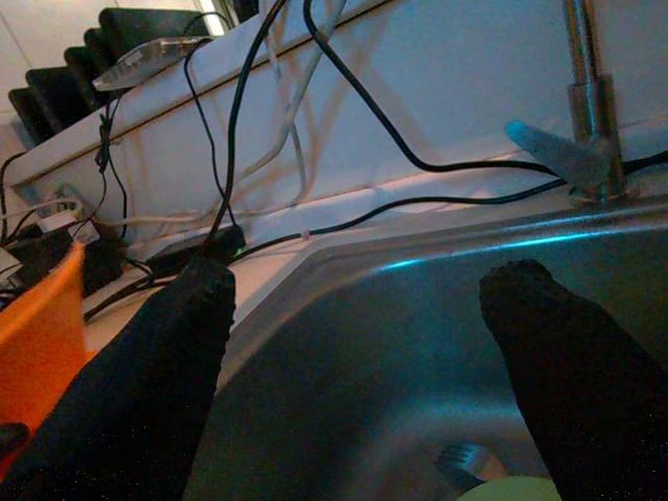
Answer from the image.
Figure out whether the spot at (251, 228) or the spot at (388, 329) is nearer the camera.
the spot at (388, 329)

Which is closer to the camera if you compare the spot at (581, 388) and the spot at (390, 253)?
the spot at (581, 388)

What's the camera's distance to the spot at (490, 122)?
37.3cm

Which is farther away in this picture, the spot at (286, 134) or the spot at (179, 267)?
the spot at (179, 267)

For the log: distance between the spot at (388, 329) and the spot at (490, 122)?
20.7cm

